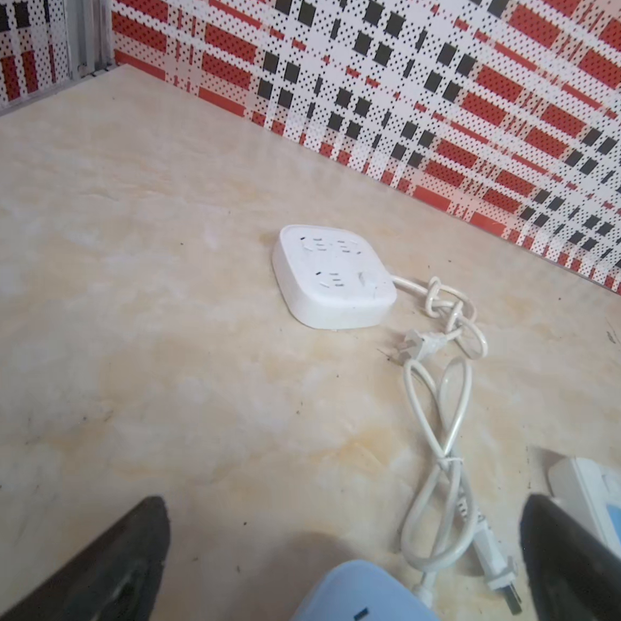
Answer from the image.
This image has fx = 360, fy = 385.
[INFO] the pale blue rounded socket block near (369, 600) sideways distance from gripper (centimetres): 1.2 to the right
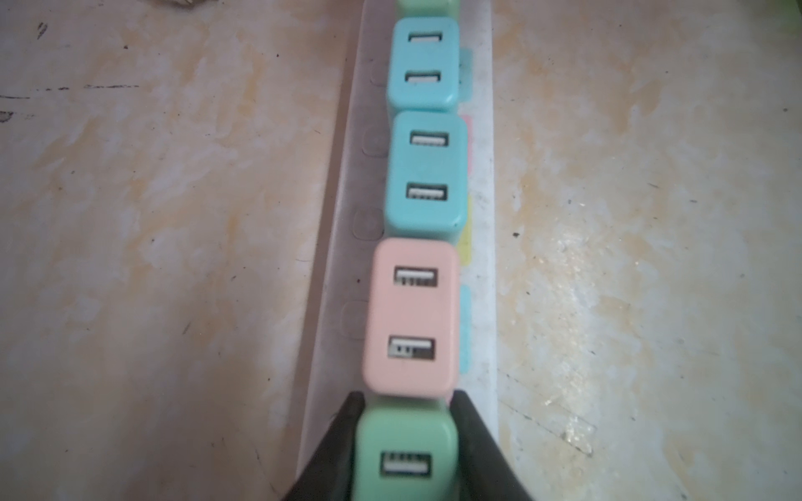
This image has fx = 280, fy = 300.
[INFO] the pink plug near (412, 316) sideways distance from gripper (centimetres): 0.2 to the right
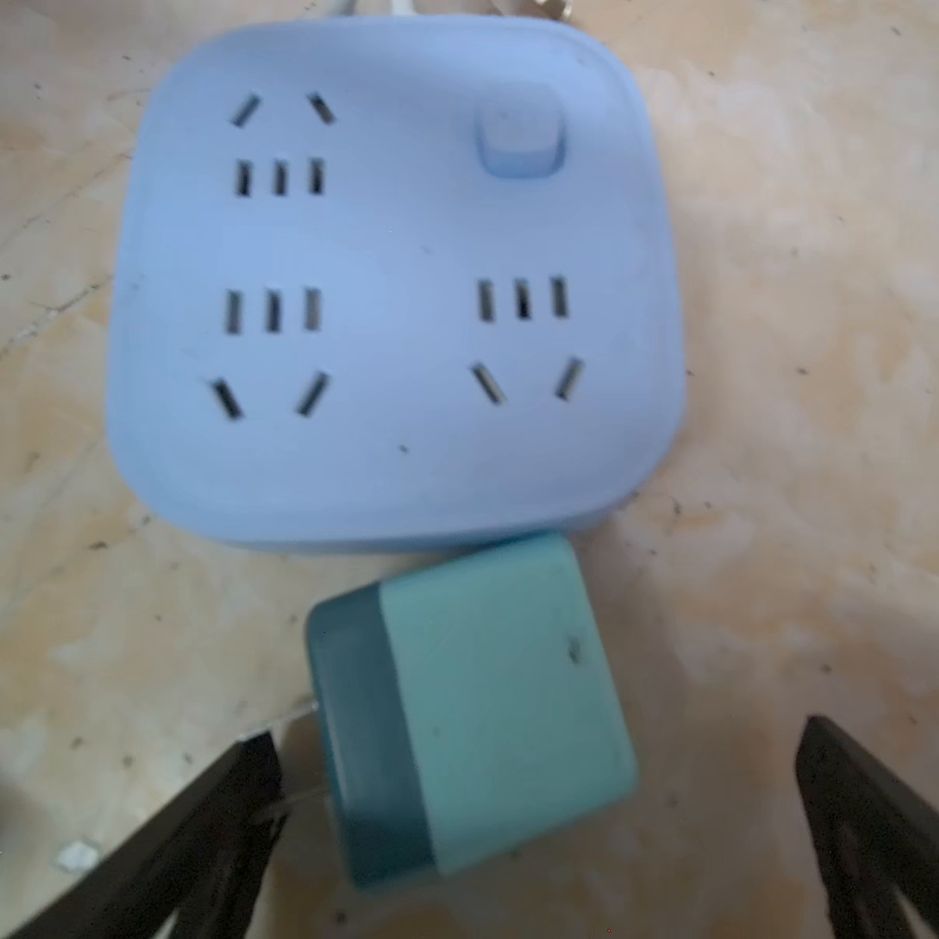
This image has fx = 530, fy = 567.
[INFO] the eighth plug sideways distance from gripper (centimetres): 0.7 to the left
